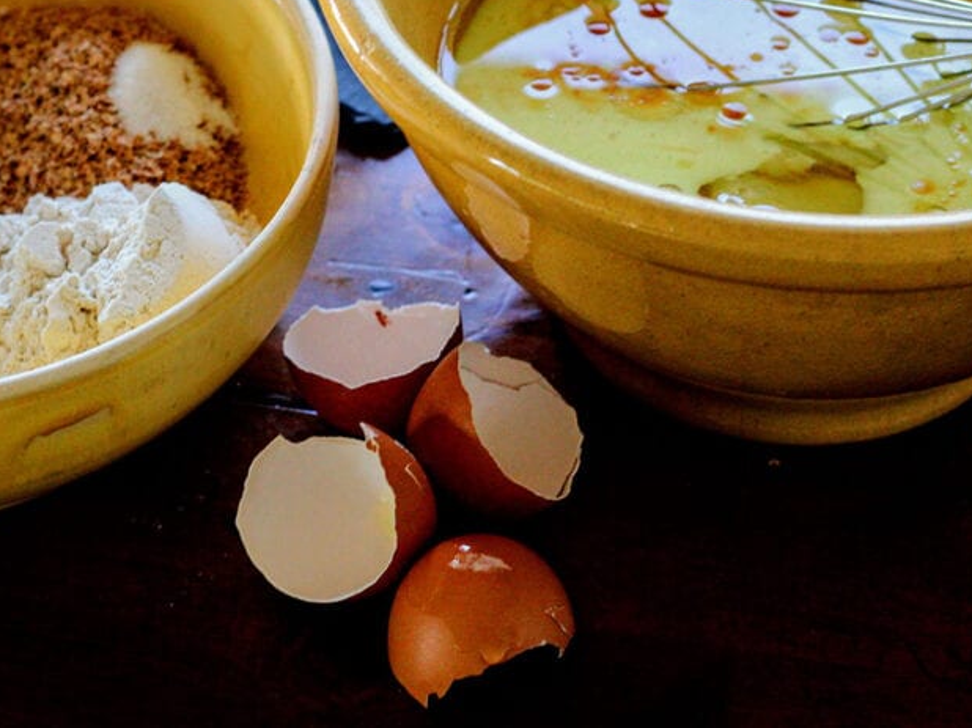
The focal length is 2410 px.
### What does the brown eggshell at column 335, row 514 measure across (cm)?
4.6 centimeters.

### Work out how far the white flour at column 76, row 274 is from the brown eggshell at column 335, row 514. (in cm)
8.8 centimeters.

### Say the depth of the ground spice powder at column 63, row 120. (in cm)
65.1 centimeters.

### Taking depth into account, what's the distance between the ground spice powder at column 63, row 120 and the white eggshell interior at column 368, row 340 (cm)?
11.1 centimeters.

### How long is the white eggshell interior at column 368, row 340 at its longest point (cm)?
4.3 centimeters.

